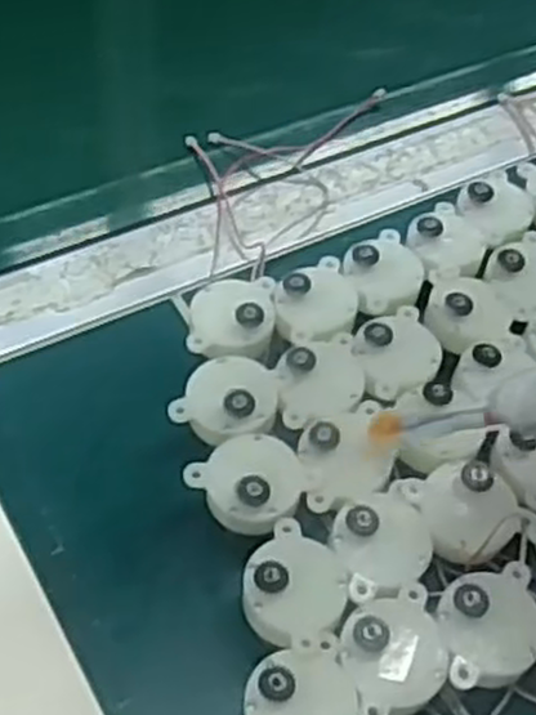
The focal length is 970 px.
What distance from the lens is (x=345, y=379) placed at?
353mm

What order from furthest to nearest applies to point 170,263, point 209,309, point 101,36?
point 101,36, point 170,263, point 209,309

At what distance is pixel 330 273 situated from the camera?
1.255ft

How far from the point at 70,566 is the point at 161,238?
0.506 ft

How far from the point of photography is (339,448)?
1.094 ft

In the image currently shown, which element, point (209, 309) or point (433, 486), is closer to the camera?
point (433, 486)

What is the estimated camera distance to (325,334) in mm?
364

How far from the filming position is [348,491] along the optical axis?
0.326 m

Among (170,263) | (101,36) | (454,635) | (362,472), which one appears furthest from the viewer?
(101,36)

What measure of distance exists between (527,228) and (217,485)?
17.8 centimetres

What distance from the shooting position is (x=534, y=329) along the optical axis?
37.6cm

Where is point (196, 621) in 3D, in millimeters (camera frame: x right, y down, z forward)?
(-23, 85, 317)

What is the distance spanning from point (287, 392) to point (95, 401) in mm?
75

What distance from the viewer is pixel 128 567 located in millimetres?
328

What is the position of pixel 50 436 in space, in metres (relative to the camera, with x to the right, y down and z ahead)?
(-0.080, 0.029, 0.357)

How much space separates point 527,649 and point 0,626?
0.164m

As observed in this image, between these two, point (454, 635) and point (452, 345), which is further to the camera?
point (452, 345)

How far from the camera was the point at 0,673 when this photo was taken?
30.2 cm

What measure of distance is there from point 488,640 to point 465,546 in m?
0.031

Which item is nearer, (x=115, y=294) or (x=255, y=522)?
(x=255, y=522)

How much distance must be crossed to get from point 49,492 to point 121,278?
0.336ft

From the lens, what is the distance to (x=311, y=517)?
0.323m

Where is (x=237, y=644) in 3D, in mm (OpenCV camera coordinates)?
(-10, 92, 314)
